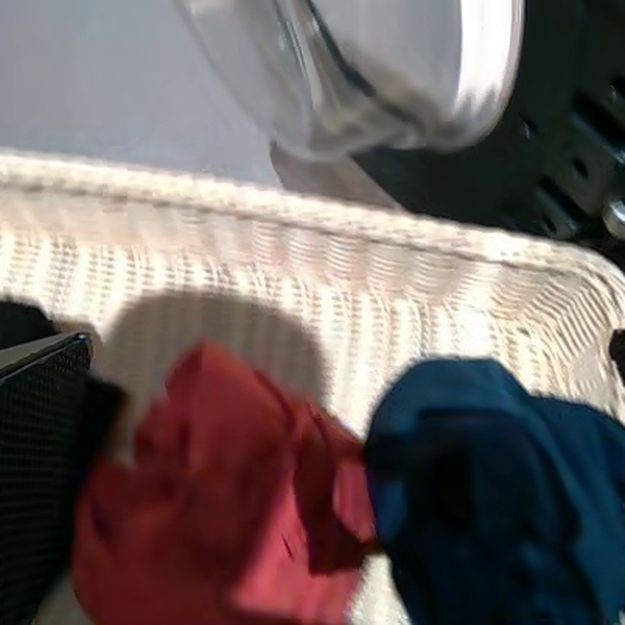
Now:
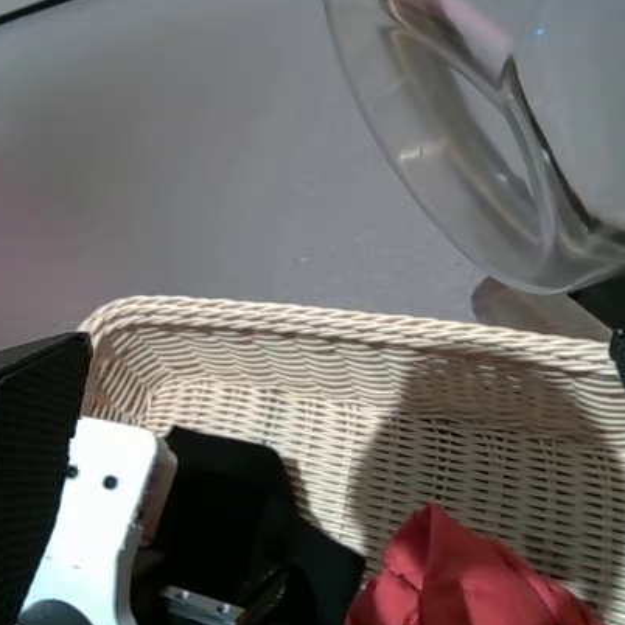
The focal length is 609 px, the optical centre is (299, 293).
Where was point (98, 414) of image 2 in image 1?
out of view
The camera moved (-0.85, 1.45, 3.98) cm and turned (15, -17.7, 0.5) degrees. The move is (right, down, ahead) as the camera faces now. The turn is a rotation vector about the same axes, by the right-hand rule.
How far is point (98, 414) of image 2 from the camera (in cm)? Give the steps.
Match in image 1: out of view, so can't triangulate
Depth by eye ~ 34.8 cm
